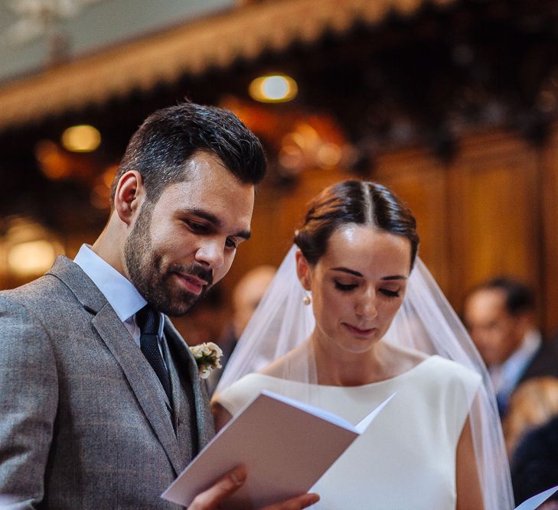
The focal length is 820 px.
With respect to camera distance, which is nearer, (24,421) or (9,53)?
(24,421)

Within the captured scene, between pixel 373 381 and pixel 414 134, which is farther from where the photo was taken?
pixel 414 134

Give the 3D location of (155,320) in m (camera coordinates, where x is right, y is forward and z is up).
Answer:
(-0.28, 1.88, -0.15)

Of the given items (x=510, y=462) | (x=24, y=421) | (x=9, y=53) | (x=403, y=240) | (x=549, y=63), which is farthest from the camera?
(x=9, y=53)

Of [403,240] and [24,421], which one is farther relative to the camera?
[403,240]

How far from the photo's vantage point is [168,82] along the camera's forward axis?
20.0ft

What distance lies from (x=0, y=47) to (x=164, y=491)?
7.79 m

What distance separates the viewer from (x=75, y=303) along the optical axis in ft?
5.74

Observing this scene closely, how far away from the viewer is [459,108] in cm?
574

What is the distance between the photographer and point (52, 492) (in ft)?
5.20

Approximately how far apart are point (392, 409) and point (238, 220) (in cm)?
100

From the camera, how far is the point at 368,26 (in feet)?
16.8

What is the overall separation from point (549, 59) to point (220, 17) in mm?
2341

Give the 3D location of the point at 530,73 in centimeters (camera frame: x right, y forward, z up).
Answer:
(166, 541, 120)

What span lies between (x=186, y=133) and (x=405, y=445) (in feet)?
3.99

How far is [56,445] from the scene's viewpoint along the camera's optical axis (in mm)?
1604

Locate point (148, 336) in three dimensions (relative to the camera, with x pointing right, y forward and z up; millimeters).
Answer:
(-297, 1865, -185)

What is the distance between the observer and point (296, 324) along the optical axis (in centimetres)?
280

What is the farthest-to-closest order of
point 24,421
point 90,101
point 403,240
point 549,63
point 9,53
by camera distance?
point 9,53 → point 90,101 → point 549,63 → point 403,240 → point 24,421

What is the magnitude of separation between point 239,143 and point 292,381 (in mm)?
932

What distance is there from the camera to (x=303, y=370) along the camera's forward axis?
2537 millimetres

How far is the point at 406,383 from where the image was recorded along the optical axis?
2.56 m

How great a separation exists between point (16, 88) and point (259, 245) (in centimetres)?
260
